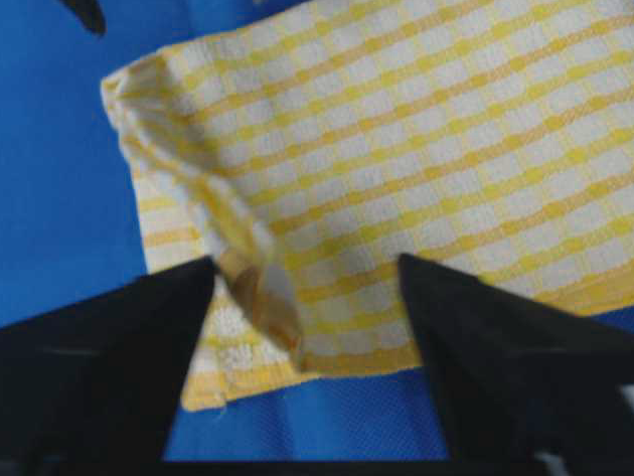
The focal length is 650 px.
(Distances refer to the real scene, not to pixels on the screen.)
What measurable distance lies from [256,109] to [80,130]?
7.4 centimetres

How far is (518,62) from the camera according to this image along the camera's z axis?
21.5 cm

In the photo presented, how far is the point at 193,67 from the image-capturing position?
240mm

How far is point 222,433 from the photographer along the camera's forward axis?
0.205 metres

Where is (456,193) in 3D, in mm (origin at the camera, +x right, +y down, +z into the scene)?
(44, -14, 208)

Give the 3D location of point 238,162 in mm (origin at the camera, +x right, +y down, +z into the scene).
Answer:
(-28, -26, 228)

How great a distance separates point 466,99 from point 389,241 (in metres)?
0.054

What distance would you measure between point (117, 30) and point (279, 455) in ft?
0.585

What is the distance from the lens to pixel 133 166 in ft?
0.771

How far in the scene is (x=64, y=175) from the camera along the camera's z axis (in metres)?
0.251

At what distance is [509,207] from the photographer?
0.664ft

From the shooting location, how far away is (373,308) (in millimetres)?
203

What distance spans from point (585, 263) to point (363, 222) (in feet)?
0.222

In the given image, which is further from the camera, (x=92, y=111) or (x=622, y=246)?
(x=92, y=111)

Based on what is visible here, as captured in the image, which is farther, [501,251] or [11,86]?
[11,86]

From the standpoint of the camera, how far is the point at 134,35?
10.33 inches

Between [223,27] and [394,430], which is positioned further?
[223,27]

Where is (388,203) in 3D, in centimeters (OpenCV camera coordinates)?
(2.3, -1.1, 21.2)

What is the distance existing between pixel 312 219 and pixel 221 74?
0.217 feet

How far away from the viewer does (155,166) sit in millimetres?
226

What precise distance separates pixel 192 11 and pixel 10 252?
116 mm
